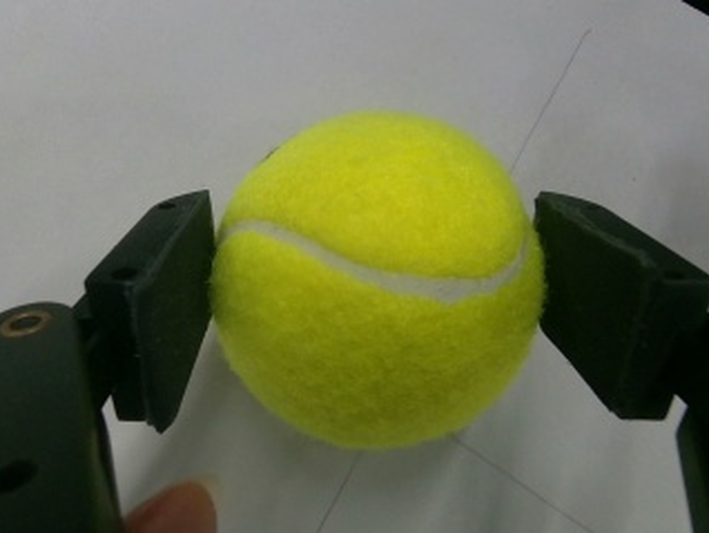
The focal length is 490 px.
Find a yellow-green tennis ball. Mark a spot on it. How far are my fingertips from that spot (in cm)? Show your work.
Where the fingertips would meet: pixel (362, 246), depth: about 10.8 cm
Yellow-green tennis ball: pixel (377, 282), depth: about 6.5 cm
Forward = object depth - fingertip depth = 6.5 - 10.8 = -4.3 cm
Right of the fingertips: about 0.0 cm
Down from the fingertips: about 0.7 cm
Distance = sqrt(forward^2 + right^2 + down^2) = sqrt((-4.3)^2 + 0.0^2 + 0.7^2) = 4.4 cm
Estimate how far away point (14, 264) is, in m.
0.120
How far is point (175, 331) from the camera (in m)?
0.080
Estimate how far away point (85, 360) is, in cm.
6.5
